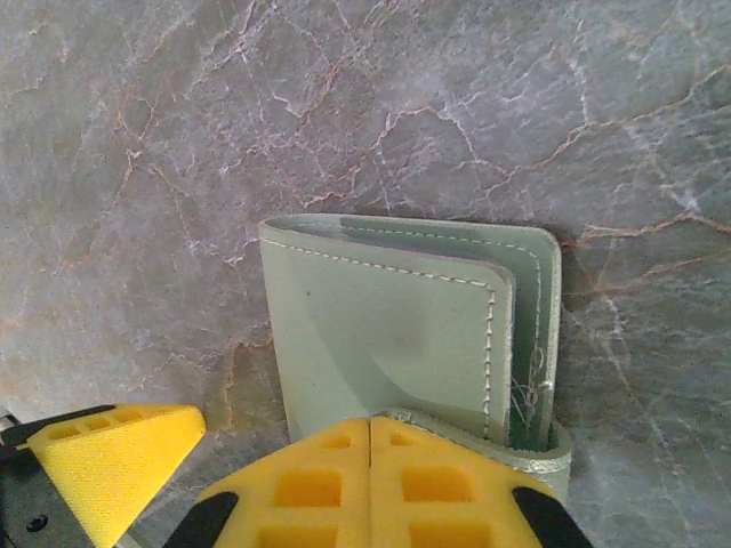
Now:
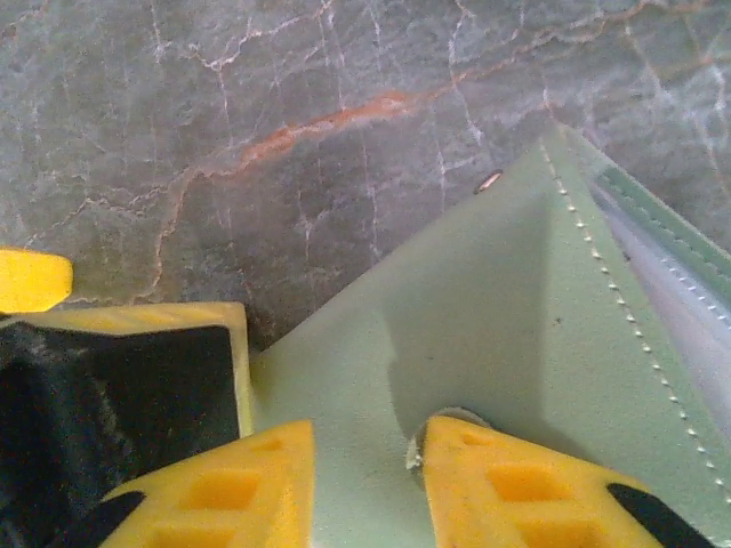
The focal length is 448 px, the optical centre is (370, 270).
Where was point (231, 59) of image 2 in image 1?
[241, 258]
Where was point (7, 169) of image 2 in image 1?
[117, 325]
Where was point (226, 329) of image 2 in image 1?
moved
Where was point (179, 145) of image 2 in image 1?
[222, 320]
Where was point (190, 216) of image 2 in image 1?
[241, 375]
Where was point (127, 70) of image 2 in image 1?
[174, 259]
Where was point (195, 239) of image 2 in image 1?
[249, 392]
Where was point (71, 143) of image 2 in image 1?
[152, 310]
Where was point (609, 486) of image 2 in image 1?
on the gripper
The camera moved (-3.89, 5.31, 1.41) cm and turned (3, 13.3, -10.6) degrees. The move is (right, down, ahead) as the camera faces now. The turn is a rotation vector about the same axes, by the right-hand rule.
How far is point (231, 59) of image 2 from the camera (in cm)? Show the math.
Match in image 1: (241, 258)
Lens distortion: small
With the camera's turn undone = (241, 258) rotated by (-3, -13.3, 10.6) degrees = (122, 245)
Parallax in y = 245 - 59 = 186 px
Pixels from centre = 245 - 270 = -25 px
Depth = (focal length * move down - pixels from centre * move ahead) / parallax = (448 * 5.31 - (-25) * 1.41) / 186 = (2378.88 - (-35.25)) / 186 = 2414.13 / 186 = 13.0 cm
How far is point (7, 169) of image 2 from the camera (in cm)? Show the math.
Match in image 1: (117, 325)
Lens distortion: small
With the camera's turn undone = (117, 325) rotated by (-3, -13.3, 10.6) degrees = (-56, 294)
Parallax in y = 294 - 169 = 125 px
Pixels from centre = 294 - 270 = 24 px
Depth = (focal length * move down - pixels from centre * move ahead) / parallax = (448 * 5.31 - 24 * 1.41) / 125 = (2378.88 - 33.84) / 125 = 2345.04 / 125 = 18.8 cm
